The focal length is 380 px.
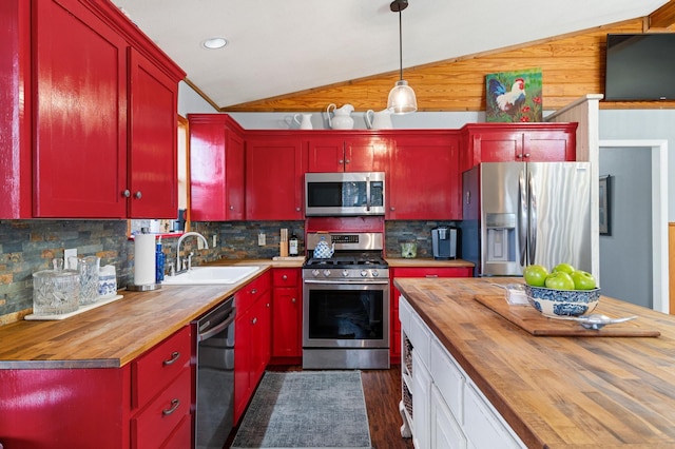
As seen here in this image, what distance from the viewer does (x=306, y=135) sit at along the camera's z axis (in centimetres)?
370

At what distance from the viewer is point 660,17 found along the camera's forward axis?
12.6 feet

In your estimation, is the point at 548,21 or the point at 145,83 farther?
the point at 548,21

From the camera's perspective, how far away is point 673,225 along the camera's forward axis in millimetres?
3906

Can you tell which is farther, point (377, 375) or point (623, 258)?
point (623, 258)

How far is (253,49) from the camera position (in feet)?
9.23

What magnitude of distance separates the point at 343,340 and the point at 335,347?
0.08m

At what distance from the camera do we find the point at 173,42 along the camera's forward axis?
248cm

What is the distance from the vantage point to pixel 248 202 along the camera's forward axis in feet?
12.2

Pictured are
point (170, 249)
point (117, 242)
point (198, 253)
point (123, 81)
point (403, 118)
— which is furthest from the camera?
point (403, 118)

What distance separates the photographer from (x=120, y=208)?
5.22ft

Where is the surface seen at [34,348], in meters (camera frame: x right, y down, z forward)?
(-0.90, 0.37, 1.14)

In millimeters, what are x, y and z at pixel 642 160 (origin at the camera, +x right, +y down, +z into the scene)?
(3369, -704, 4219)

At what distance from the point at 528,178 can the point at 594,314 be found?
209cm

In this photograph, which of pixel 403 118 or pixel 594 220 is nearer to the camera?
pixel 594 220

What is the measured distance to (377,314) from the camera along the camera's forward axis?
330 cm

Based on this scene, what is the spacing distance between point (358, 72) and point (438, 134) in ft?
3.30

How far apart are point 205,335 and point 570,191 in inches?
118

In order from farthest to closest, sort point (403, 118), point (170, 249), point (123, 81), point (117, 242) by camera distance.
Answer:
point (403, 118), point (170, 249), point (117, 242), point (123, 81)

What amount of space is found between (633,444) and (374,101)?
3809mm

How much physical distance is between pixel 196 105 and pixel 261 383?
7.90ft

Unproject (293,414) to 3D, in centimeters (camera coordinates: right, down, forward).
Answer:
(-29, 126, 253)

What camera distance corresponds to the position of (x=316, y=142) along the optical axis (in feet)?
12.2
